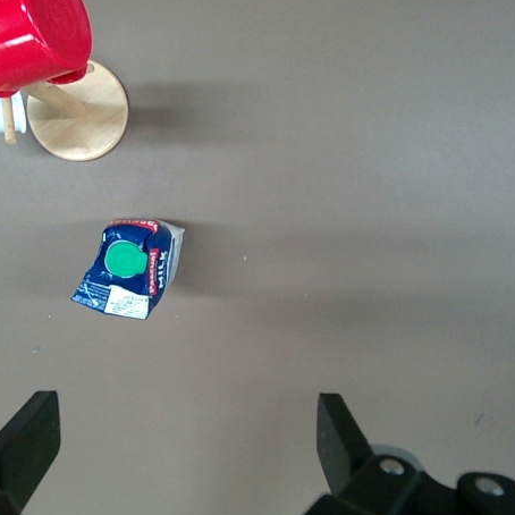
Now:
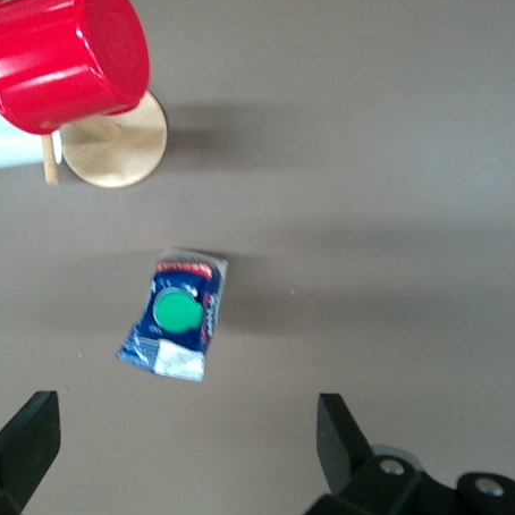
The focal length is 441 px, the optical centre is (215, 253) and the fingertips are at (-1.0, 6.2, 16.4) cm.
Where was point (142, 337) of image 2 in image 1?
[94, 283]
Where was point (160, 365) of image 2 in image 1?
[110, 306]
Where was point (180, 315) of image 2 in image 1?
[128, 263]
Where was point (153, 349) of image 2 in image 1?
[104, 294]
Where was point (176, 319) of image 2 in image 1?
[124, 266]
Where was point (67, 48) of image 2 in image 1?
[14, 20]
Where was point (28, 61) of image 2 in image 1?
out of view
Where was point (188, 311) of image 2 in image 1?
[135, 259]
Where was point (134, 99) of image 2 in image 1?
[77, 66]
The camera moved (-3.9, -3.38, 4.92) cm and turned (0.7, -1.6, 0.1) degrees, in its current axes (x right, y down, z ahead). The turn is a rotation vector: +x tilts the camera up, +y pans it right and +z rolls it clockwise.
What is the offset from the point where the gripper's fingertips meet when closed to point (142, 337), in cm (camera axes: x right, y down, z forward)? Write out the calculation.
Same point in image 1: (94, 283)
Lens distortion: small
Corrected for the turn = (94, 283) rotated by (-0.7, 1.6, -0.1) degrees = (107, 288)
Disparity in y = 288 − 337 = -49 px
Pixels from centre = 288 − 253 = 35 px
Depth = (focal length × move down − pixels from centre × move ahead) / disparity = (441 × (-3.38) − 35 × 4.92) / (-49) = (-1490.58 − 172.2) / (-49) = -1662.78 / (-49) = 33.9 cm
Right of the camera = (x − centre x) × depth / focal length = (142 − 215) × 33.9 / 441 = -5.6 cm
Down from the camera = (y − centre y) × depth / focal length = (337 − 253) × 33.9 / 441 = 6.5 cm
From the fingertips = (right, down, depth) − fingertips = (-5.6, 6.5, 33.9) − (-1.0, 6.2, 16.4) = (-4.6, 0.3, 17.5) cm
Is that point where the fingertips would close? no
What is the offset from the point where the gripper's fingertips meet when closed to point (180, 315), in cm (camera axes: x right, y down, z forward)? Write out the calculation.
Same point in image 1: (128, 263)
Lens distortion: small
Corrected for the turn = (128, 263) rotated by (-0.7, 1.6, -0.1) degrees = (141, 268)
Disparity in y = 268 − 315 = -47 px
Pixels from centre = 268 − 253 = 15 px
Depth = (focal length × move down − pixels from centre × move ahead) / disparity = (441 × (-3.38) − 15 × 4.92) / (-47) = (-1490.58 − 73.8) / (-47) = -1564.38 / (-47) = 33.3 cm
Right of the camera = (x − centre x) × depth / focal length = (180 − 215) × 33.3 / 441 = -2.6 cm
Down from the camera = (y − centre y) × depth / focal length = (315 − 253) × 33.3 / 441 = 4.7 cm
From the fingertips = (right, down, depth) − fingertips = (-2.6, 4.7, 33.3) − (-1.0, 6.2, 16.4) = (-1.6, -1.5, 16.9) cm
Is that point where the fingertips would close? no
